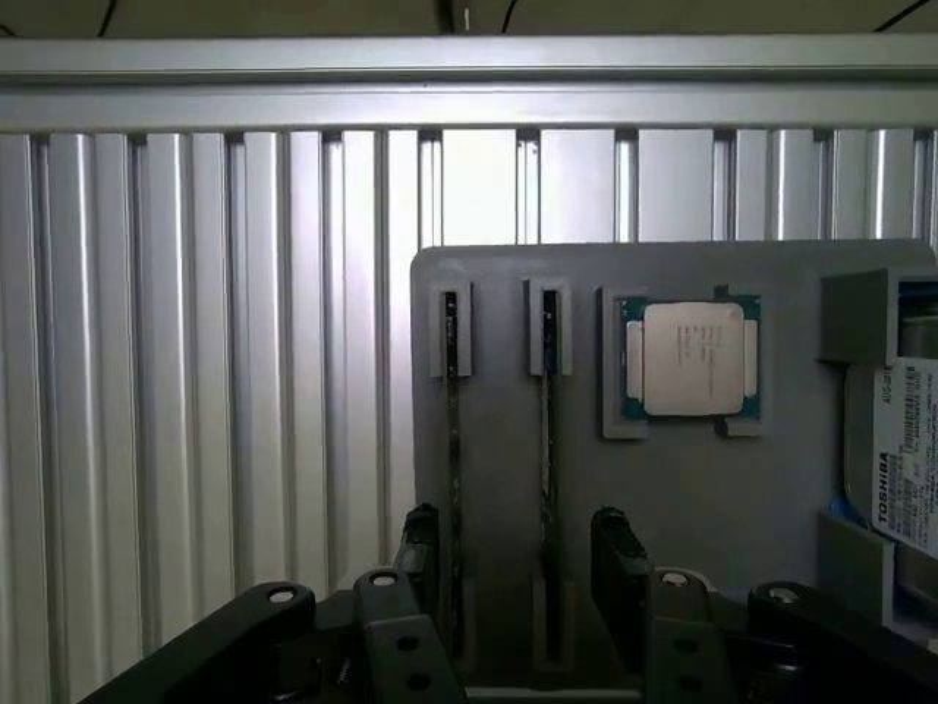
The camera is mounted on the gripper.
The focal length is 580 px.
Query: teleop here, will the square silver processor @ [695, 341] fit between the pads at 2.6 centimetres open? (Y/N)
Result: N
